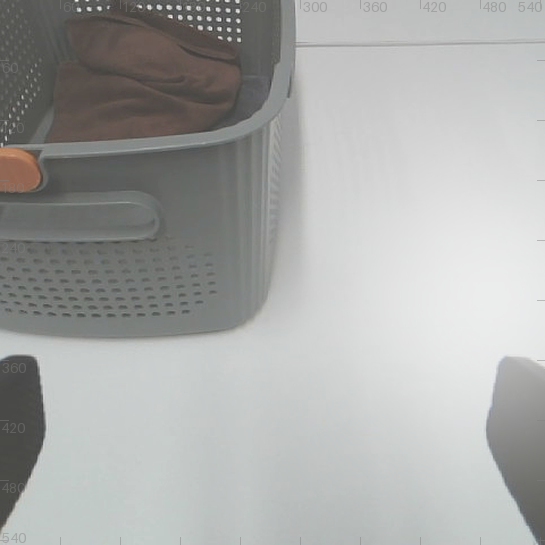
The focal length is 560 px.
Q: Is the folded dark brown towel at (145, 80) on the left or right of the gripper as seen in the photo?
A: left
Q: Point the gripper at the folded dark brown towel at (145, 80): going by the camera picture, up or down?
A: up
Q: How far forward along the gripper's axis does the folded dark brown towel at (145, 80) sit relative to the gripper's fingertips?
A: 40.5cm
